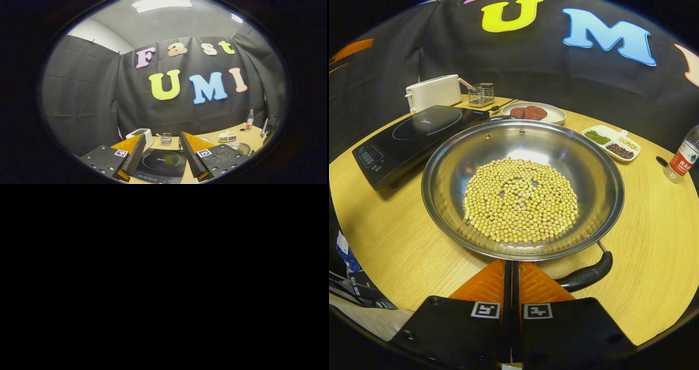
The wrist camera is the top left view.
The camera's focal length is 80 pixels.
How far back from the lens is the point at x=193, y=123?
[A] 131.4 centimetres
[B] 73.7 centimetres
[B]
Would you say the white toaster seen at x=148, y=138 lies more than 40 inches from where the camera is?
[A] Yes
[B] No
[B]
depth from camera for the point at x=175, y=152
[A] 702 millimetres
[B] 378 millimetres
[B]
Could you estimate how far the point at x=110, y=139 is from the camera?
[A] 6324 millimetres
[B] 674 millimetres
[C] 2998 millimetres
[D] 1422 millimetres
[B]
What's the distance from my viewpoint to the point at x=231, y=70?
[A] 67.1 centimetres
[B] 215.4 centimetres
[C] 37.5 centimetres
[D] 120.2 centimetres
[A]
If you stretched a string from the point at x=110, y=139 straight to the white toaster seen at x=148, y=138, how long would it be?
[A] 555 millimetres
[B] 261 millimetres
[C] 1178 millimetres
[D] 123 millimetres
[A]
